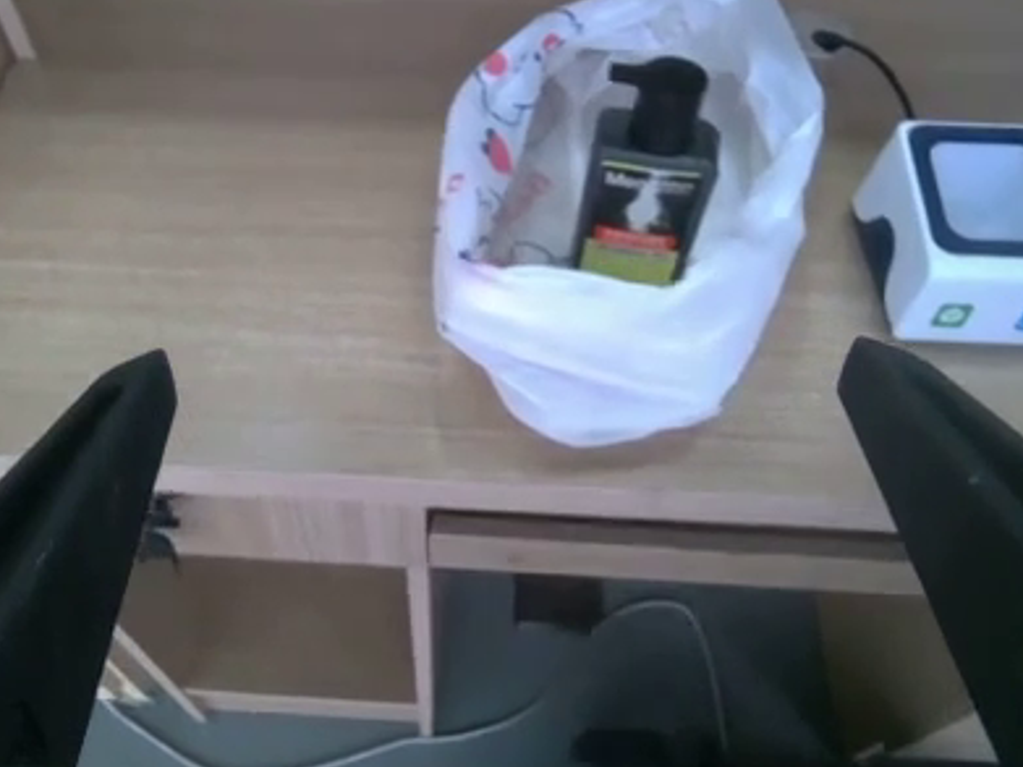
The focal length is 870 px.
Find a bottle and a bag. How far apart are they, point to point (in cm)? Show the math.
Bottle: pixel (652, 168), depth ≈ 41.7 cm
Bag: pixel (613, 357), depth ≈ 39.3 cm
Gap across the image ≈ 9.6 cm
Depth gap = 41.7 - 39.3 = 2.4 cm
Total distance = √(gap across the image² + depth gap²) = √(9.6² + 2.4²) = 9.9 cm
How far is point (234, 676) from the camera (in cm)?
95.3
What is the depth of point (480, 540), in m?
0.520
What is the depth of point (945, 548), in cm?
10.4
